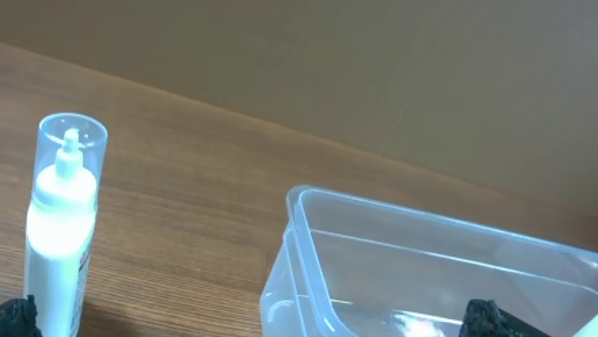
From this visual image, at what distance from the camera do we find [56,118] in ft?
0.650

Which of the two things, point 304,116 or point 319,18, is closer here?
point 319,18

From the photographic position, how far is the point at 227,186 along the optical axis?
17.53 inches

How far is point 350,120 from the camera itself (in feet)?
2.088

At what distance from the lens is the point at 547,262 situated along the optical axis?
1.252ft

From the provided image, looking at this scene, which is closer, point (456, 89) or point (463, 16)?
point (463, 16)

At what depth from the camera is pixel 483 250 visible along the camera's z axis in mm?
364

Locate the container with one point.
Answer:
(454, 315)

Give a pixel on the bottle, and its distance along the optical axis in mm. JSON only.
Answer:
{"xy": [63, 246], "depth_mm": 187}

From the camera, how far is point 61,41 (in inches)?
20.72

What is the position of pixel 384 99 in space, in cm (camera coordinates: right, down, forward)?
(11.6, -9.5, 62.5)

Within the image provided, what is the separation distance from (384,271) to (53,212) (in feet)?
0.827

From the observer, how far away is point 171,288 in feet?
1.012

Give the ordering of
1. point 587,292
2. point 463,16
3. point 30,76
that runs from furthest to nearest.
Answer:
point 463,16 → point 30,76 → point 587,292

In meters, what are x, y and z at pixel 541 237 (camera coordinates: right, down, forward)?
(0.331, 0.094, 0.640)

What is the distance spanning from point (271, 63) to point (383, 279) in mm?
328

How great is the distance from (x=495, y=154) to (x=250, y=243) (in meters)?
0.465

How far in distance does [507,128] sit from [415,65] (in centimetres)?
18.1

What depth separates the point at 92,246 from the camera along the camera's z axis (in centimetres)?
31.2
